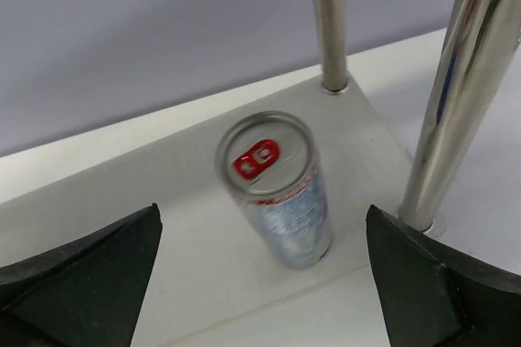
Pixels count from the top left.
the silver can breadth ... 0.044 m
